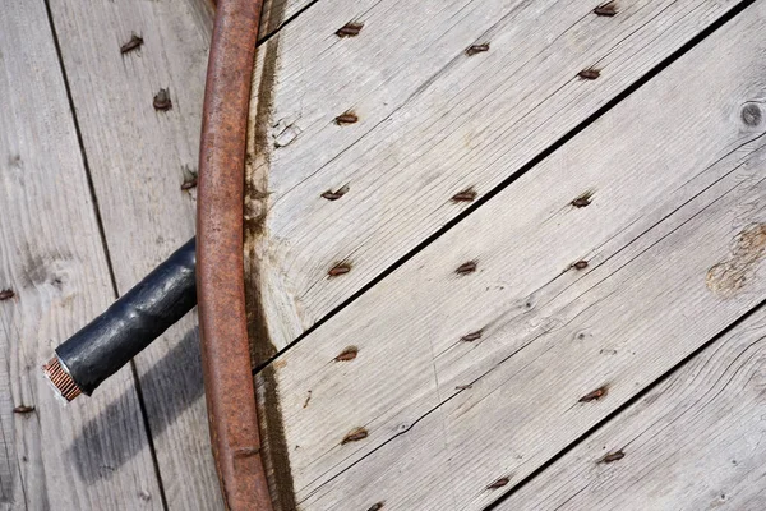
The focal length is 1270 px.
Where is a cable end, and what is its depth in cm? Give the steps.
Location: (60, 378)
Edge pixels: (49, 360), (74, 397)
Apparent size = √((74 - 49)² + (397 - 360)²) = 45 px
Physical size ≈ 3.1 cm
Depth = focal length × physical size / apparent size = 1270 × 3.1 / 45 = 87.5 cm
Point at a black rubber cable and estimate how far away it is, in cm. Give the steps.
Location: (127, 326)
Edge pixels: (56, 387), (195, 262)
Apparent size = √((195 - 56)² + (387 - 262)²) = 187 px
Physical size ≈ 12.9 cm
Depth = focal length × physical size / apparent size = 1270 × 12.9 / 187 = 87.6 cm
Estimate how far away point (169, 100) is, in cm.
104.5
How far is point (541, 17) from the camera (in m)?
0.88
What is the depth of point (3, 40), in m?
1.05
